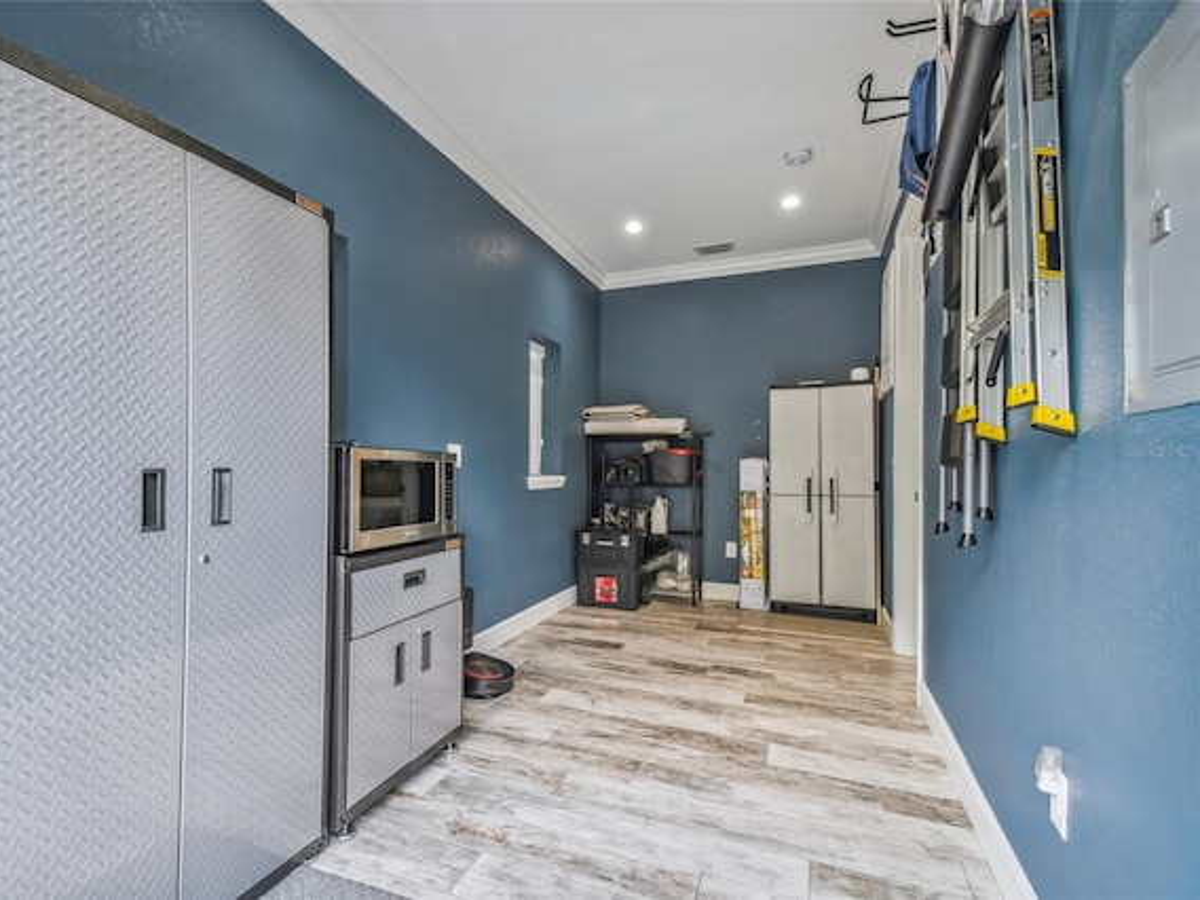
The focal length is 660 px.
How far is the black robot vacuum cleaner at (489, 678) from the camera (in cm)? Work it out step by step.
Endpoints: (463, 675), (515, 675)
Actual span ≈ 24.5 cm
Apparent span = 515 − 463 = 52 px
Depth = focal length × actual span ÷ apparent span = 660 × 24.5 ÷ 52 = 311.0 cm
